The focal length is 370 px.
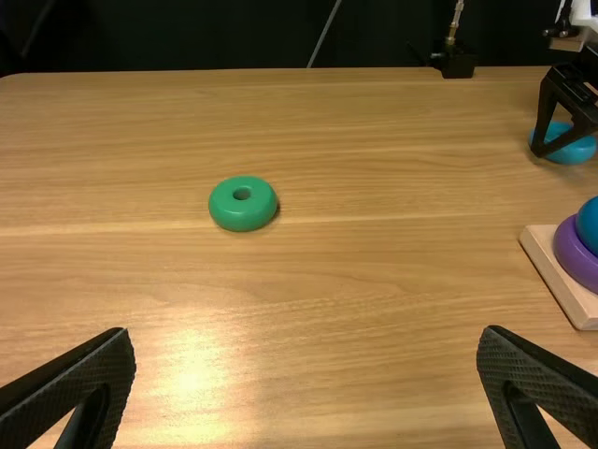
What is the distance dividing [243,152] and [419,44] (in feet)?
1.25

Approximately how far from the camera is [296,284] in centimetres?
26.4

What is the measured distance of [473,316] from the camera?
245 mm

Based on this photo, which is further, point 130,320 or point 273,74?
point 273,74

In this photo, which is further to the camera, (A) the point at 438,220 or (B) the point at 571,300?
(A) the point at 438,220

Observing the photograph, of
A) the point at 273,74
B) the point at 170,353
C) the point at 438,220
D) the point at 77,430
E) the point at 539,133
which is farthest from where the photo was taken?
the point at 273,74

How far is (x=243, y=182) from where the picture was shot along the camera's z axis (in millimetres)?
321

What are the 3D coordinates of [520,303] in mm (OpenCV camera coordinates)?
(153, 57, 253)

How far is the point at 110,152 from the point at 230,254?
0.684 ft

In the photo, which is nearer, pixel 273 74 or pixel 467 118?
pixel 467 118

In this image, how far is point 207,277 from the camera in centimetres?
26.8

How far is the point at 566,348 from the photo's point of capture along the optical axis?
22.9 cm

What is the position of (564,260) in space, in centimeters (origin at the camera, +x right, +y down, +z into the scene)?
(17.6, 2.5, 24.2)

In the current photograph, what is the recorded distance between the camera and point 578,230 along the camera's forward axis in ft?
0.78

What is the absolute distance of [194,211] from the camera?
0.32m

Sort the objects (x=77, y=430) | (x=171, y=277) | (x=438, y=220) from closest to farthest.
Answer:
(x=77, y=430) < (x=171, y=277) < (x=438, y=220)

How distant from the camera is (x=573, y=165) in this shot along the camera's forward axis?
381mm

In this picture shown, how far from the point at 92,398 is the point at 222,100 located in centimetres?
46.6

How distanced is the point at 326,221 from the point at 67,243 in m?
0.21

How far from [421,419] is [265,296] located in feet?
0.40

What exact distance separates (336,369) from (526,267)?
0.17 m

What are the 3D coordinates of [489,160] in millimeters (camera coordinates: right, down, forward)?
(198, -66, 386)

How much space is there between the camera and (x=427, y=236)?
302 mm
